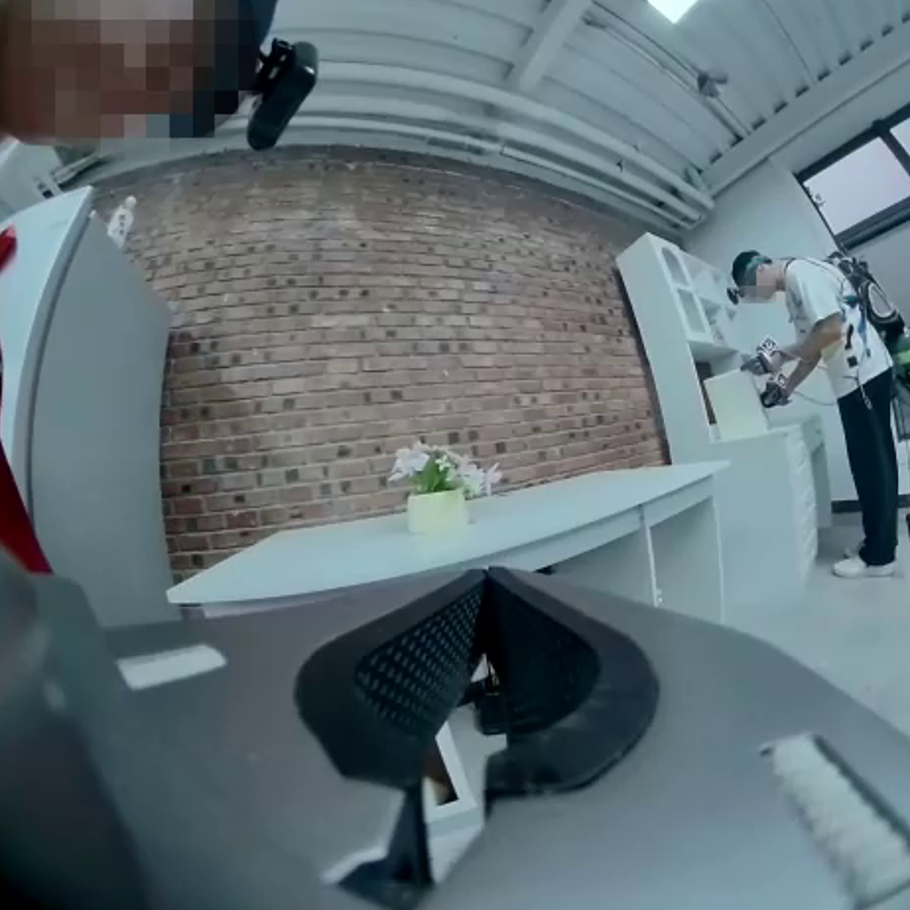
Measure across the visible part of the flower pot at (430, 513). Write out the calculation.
Real size ≈ 10.9 cm
Edges: (408, 512), (465, 512)
Size in the image = 465 - 408 = 57 px
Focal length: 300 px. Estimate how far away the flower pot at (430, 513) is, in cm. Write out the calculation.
Depth = focal length × real size / size in the image = 300 × 10.9 / 57 = 57.4 cm
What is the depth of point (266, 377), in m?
0.840
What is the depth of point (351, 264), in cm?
101.6
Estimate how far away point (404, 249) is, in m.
1.110
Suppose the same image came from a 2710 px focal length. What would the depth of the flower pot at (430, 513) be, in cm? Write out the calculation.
Depth = focal length × real size / size in the image = 2710 × 10.9 / 57 = 518.2 cm
